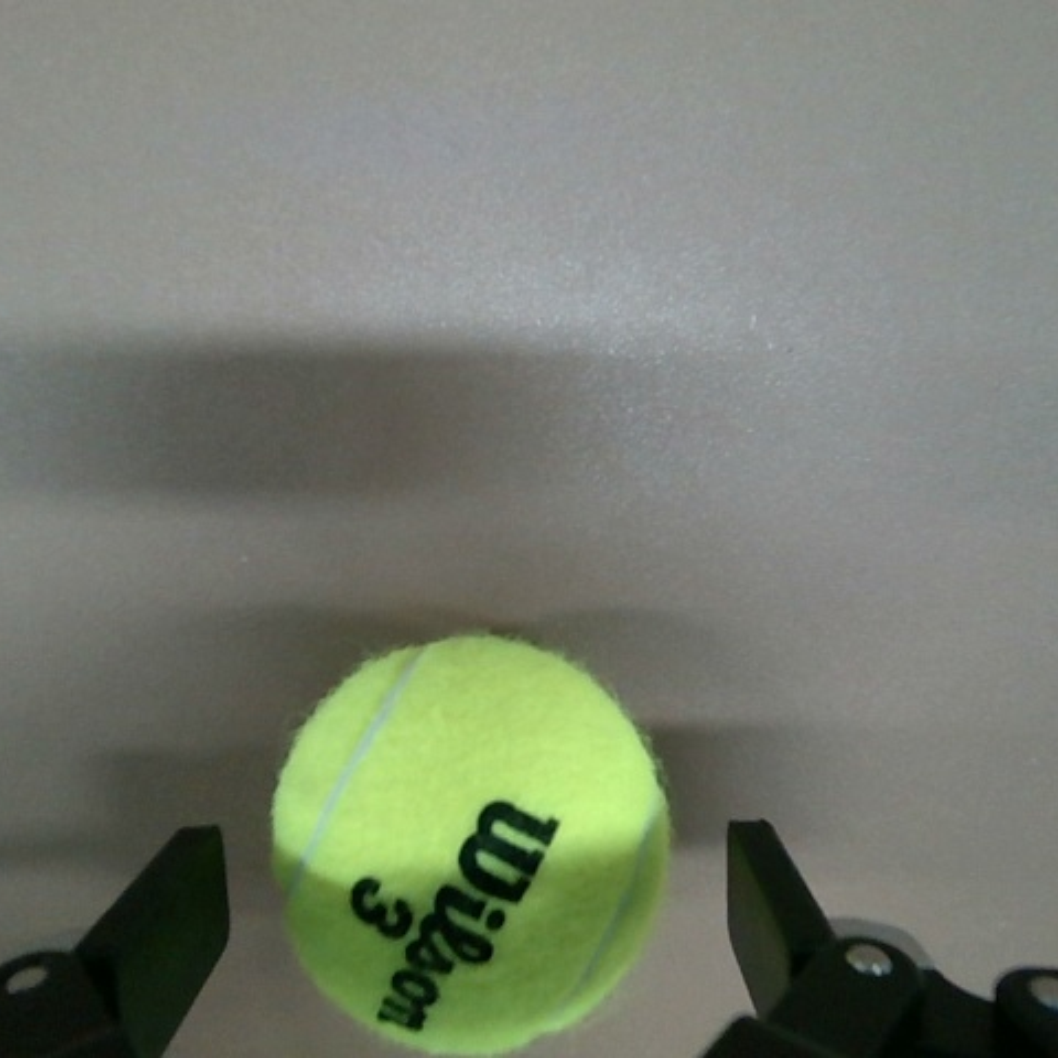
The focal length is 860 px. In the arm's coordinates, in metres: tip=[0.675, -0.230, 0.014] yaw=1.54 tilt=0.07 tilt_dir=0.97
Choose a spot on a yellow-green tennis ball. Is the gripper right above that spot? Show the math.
Yellow-green tennis ball: at (472, 827)
Where the gripper would land: (477, 842)
Error right in the image ~ 0.000 m
Error up in the image ~ 0.025 m
Image right, in the arm's axes = (cos(yaw), sin(yaw)) = (cos(1.54), sin(1.54)) = (0.031, 1.000)
Image up, in the arm's axes = (-sin(yaw), cos(yaw)) = (-1.000, 0.031)
Move = error right * image right + error up * image up = 0.000 * (0.031, 1.000) + 0.025 * (-1.000, 0.031) = (-0.025, 0.001) m
New position = tip + move = (0.675, -0.230) + (-0.025, 0.001) = (0.650, -0.229) m
Length of the move = sqrt((-0.025)**2 + 0.001**2) = 0.025 m
Lined up (within 0.02 m)? 0.025 >= 0.02, so no
